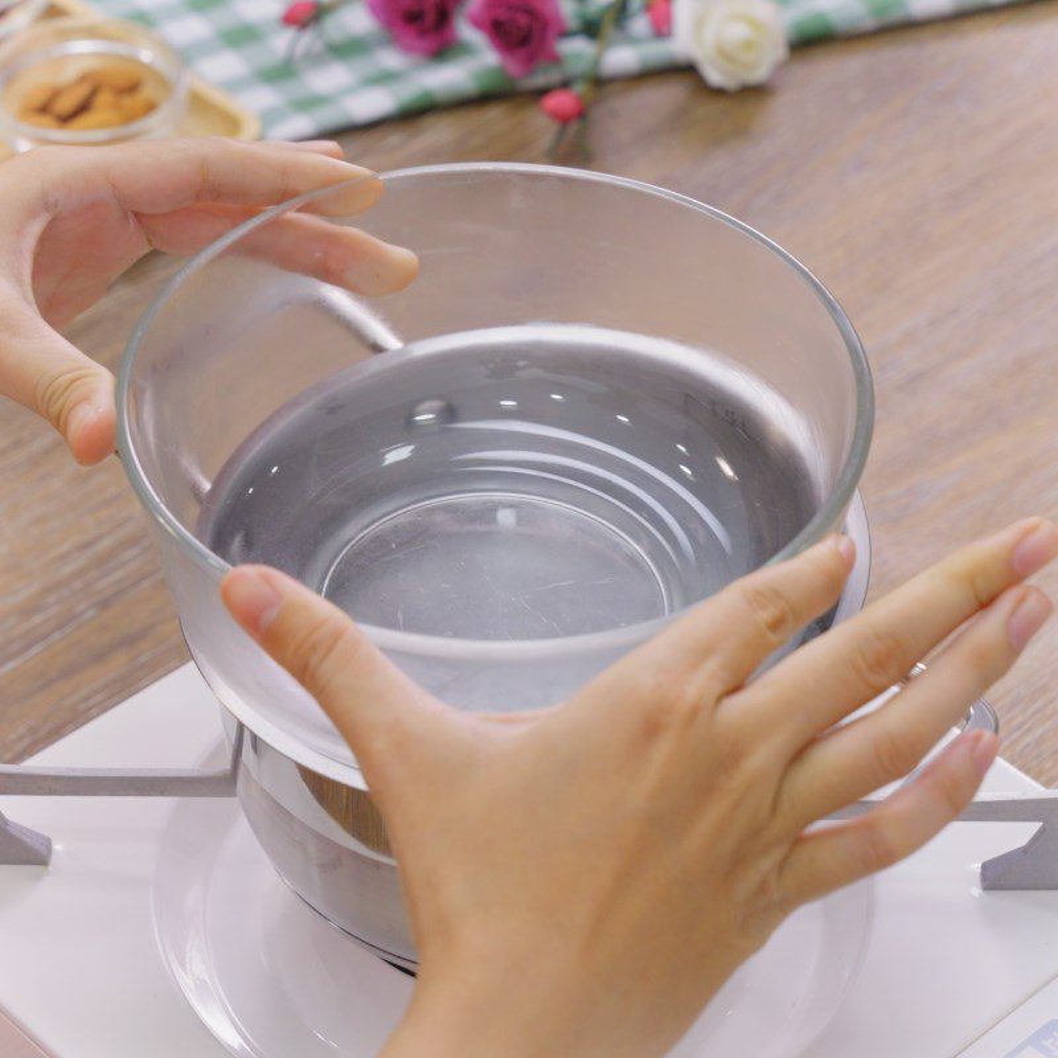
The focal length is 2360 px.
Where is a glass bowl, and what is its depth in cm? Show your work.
Position in the image: (488, 429)
Edges: (134, 482), (869, 376)
Size in pixels = √((869 - 134)² + (482 - 376)²) = 743 px
Real size ≈ 21.0 cm
Distance from the camera = focal length · real size / size in pixels = 2360 · 21.0 / 743 = 66.7 cm
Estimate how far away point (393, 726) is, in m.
0.53
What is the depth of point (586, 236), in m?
0.68
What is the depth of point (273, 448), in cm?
67.2
